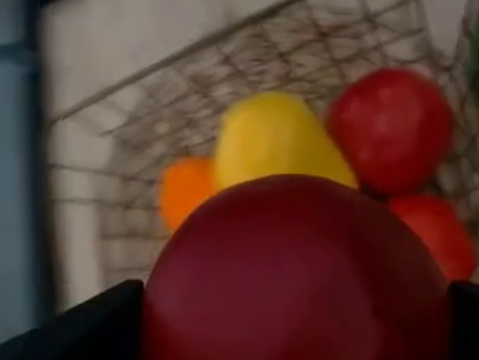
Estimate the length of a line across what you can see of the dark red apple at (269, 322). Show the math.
Actual span ≈ 6.4 cm
Opposite edges: (143, 322), (449, 322)
Apparent span = 449 - 143 = 306 px
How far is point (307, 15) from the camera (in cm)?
38.2
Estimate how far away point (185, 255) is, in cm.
9.3
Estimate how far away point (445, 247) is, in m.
0.255
